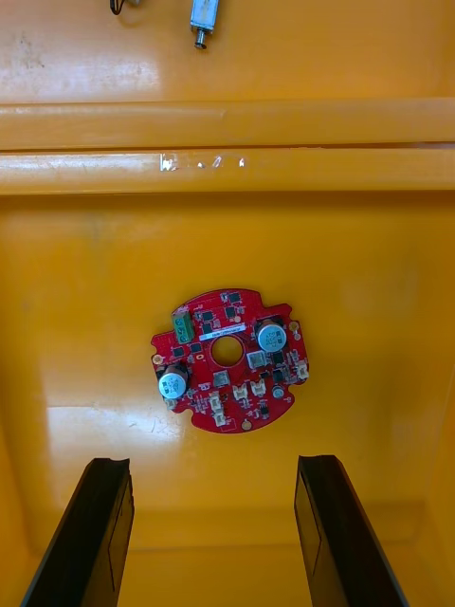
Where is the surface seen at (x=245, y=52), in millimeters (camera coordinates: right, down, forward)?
(13, -119, 182)

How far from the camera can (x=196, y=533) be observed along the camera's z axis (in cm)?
28.1

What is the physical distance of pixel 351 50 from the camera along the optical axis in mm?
183

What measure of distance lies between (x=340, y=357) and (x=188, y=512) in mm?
163

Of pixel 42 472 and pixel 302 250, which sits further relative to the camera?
pixel 42 472

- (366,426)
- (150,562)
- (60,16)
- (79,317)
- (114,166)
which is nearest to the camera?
(114,166)

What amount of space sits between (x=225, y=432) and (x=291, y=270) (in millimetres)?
108

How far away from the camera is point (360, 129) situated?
0.14 metres

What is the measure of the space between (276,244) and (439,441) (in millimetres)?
184

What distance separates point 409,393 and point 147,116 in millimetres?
229

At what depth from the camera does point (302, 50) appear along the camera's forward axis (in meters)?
0.18

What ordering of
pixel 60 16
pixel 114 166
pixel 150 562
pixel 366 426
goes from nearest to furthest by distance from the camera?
1. pixel 114 166
2. pixel 60 16
3. pixel 366 426
4. pixel 150 562

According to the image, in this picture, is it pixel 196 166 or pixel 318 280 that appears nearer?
pixel 196 166

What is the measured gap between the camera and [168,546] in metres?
0.29

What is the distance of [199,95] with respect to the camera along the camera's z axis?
18.8 centimetres

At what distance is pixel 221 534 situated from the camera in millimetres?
282

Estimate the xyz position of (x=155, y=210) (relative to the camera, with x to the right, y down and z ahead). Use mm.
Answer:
(-34, -46, 205)

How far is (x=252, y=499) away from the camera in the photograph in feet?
0.89

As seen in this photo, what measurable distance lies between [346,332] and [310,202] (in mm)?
83

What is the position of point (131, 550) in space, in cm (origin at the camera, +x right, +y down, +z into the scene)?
(-6.8, 19.9, 28.6)

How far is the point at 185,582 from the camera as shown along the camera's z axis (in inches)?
10.64

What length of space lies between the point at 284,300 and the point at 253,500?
156 millimetres

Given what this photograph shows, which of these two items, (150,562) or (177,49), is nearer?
(177,49)
